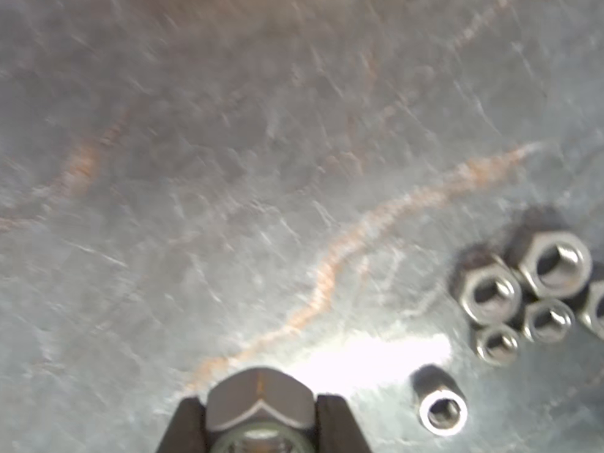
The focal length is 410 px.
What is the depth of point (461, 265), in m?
0.170
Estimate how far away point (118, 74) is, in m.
0.171
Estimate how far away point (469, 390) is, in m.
0.176
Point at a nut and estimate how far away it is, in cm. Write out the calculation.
Location: (261, 408)
Edges: (208, 434), (311, 434)
Apparent size = 311 − 208 = 103 px
Real size ≈ 2.1 cm
Distance = focal length × real size ÷ apparent size = 410 × 2.1 ÷ 103 = 8.4 cm
